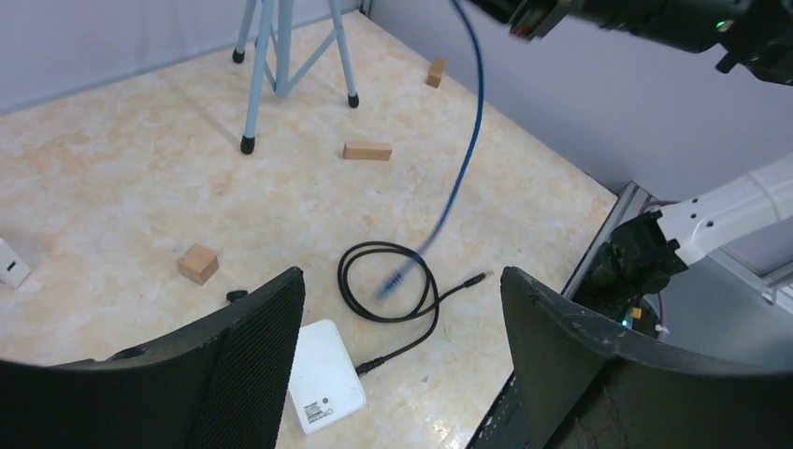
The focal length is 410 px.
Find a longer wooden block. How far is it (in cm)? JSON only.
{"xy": [359, 150], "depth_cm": 63.4}
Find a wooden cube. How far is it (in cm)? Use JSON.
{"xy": [196, 264], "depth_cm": 44.5}
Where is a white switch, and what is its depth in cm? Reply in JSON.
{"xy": [21, 270], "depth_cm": 40.8}
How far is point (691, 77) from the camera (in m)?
0.661
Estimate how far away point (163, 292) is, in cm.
44.7
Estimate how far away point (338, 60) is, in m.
0.796
